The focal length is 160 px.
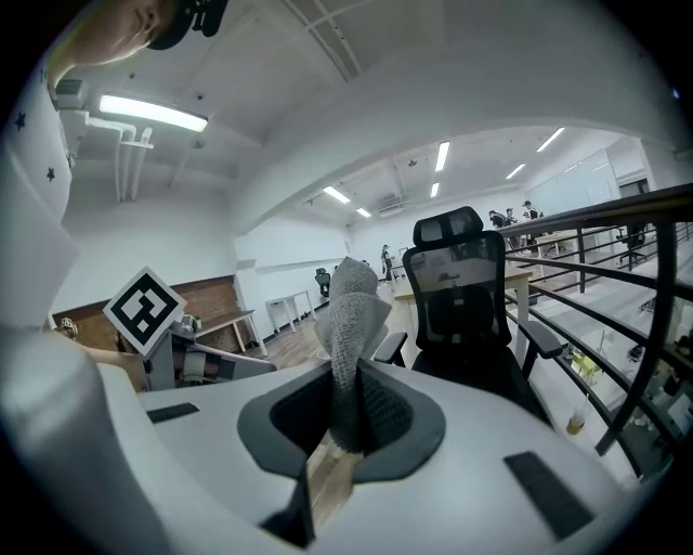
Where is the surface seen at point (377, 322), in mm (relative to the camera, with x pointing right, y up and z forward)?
(21, -32, 113)

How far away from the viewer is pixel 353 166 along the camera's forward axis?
1.702 m

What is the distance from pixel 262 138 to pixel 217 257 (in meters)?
2.055

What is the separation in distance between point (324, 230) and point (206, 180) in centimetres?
376.8

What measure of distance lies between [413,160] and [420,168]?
51.64 inches

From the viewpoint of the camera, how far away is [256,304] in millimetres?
2864

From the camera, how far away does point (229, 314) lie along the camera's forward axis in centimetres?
227.5

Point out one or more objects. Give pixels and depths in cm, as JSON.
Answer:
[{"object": "grey knitted cloth", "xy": [352, 320], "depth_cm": 10.6}]

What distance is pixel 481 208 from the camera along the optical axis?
445.3 centimetres

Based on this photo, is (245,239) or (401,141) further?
(245,239)

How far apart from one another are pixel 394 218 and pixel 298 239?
11.629 ft

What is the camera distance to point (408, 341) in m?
0.962

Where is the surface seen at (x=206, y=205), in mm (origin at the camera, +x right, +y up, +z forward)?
(-2457, 1266, 2186)

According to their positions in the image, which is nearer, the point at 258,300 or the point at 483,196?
the point at 258,300

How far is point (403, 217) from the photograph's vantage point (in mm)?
5536

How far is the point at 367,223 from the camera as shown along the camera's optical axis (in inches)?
235.77

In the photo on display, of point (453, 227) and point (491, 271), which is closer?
point (491, 271)

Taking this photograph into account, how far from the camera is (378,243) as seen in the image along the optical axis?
5.942 metres
